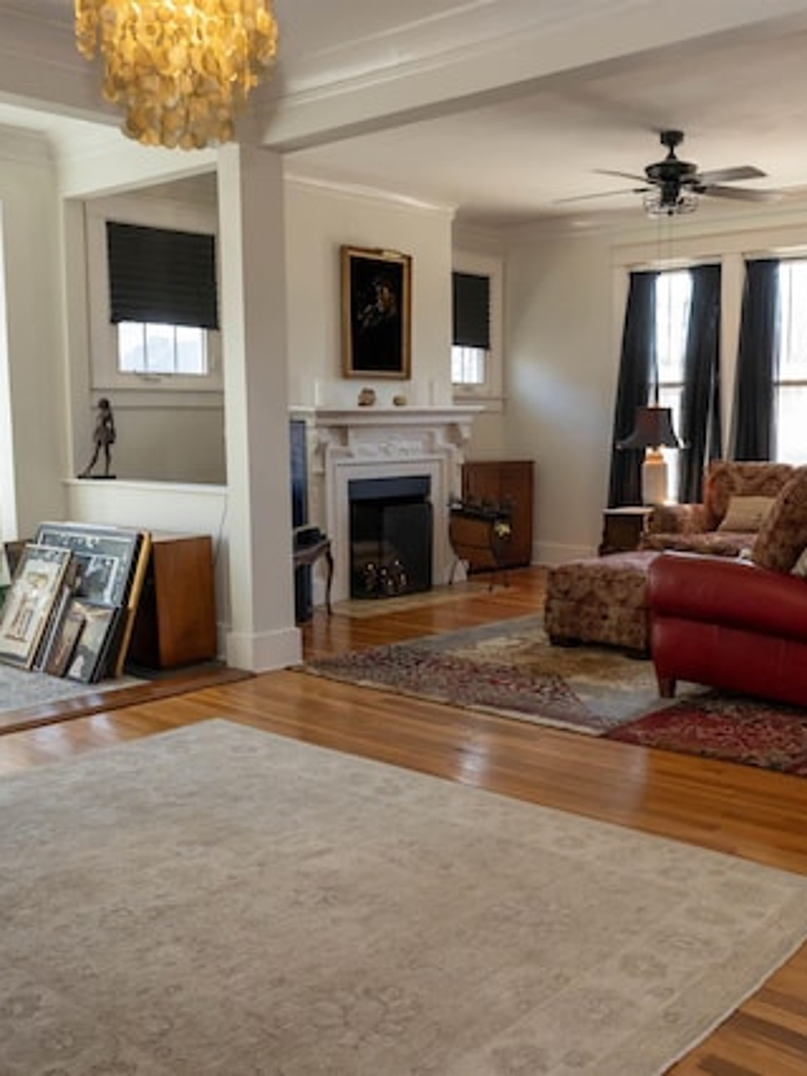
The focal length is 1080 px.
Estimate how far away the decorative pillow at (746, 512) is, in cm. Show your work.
Opposite edges: (718, 531), (775, 498)
Physical size ~ 42.2 cm
Size in the image = sqrt((775 - 718)**2 + (531 - 498)**2) = 66 px
Depth = focal length * physical size / size in the image = 1080 * 42.2 / 66 = 690.5 cm
